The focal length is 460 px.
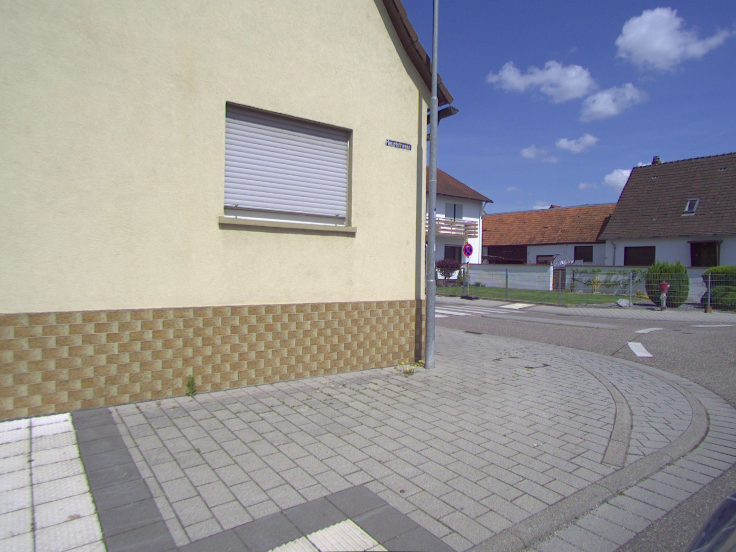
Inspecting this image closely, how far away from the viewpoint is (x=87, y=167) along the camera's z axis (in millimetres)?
4444

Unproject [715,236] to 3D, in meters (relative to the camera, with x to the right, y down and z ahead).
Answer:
(18.25, -2.01, 23.69)

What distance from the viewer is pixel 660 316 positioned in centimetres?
1451

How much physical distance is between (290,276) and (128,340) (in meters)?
1.89

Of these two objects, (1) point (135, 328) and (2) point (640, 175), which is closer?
(1) point (135, 328)

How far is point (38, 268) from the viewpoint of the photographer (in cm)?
426

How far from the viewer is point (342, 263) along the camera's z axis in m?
6.10

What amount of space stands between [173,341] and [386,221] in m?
3.18

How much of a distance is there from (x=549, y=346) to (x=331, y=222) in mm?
5192

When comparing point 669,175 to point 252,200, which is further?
point 669,175

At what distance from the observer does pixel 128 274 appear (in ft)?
15.3

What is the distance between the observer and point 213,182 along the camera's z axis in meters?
5.13

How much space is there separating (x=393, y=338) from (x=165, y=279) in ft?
10.3

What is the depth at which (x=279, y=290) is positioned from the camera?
18.4 ft

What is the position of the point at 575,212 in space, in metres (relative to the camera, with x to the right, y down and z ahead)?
(16.02, -4.76, 35.02)

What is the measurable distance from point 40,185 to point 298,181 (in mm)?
2659

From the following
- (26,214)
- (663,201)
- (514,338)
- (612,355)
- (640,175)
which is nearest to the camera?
(26,214)

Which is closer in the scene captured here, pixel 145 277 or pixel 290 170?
pixel 145 277

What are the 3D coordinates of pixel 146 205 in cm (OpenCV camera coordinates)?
(-230, -70, 476)

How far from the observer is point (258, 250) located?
543cm

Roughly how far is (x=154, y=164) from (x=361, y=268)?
2819mm

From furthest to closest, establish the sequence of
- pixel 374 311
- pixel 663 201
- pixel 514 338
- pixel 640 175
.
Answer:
1. pixel 640 175
2. pixel 663 201
3. pixel 514 338
4. pixel 374 311

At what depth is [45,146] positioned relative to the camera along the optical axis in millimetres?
4249
